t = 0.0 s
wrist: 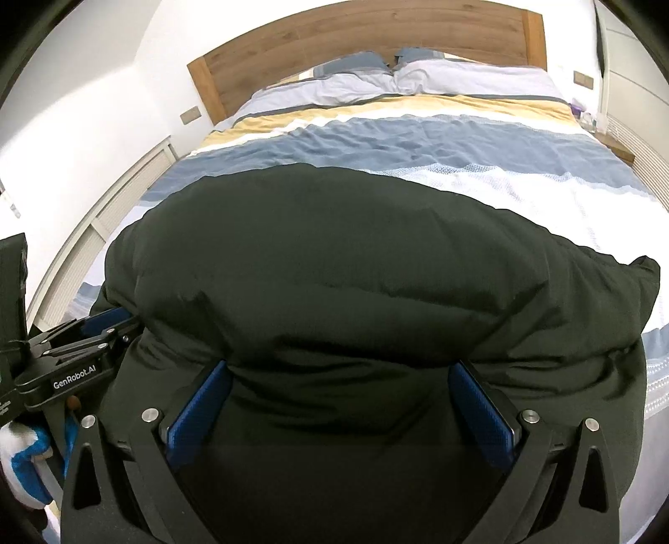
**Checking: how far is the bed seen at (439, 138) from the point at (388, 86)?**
21.0 inches

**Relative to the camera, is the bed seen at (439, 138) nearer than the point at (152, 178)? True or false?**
True

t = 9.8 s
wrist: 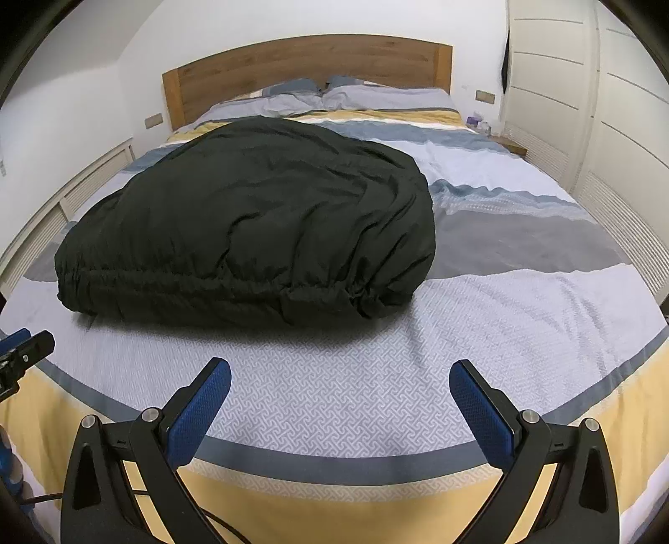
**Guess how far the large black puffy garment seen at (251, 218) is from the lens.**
7.4 inches

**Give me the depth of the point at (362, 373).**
8.1 inches

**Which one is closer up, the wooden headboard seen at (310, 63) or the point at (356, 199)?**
The point at (356, 199)

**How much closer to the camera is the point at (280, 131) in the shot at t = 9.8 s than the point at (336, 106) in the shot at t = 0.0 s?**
19.5 inches

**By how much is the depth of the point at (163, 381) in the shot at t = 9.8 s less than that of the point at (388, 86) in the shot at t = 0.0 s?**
22.4 inches

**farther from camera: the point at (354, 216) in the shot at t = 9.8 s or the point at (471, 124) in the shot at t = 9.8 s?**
The point at (471, 124) in the shot at t = 9.8 s

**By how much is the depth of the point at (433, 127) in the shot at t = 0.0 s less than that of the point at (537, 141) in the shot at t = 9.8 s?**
22.1 inches

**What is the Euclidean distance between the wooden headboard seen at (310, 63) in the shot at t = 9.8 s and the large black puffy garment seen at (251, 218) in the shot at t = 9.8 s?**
62.1 inches

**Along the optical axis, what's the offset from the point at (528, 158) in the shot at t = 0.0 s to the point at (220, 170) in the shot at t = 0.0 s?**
10.2 inches

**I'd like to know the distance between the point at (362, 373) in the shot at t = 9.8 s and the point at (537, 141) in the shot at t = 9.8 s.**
70.6 inches

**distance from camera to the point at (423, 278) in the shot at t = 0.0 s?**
4.0 inches

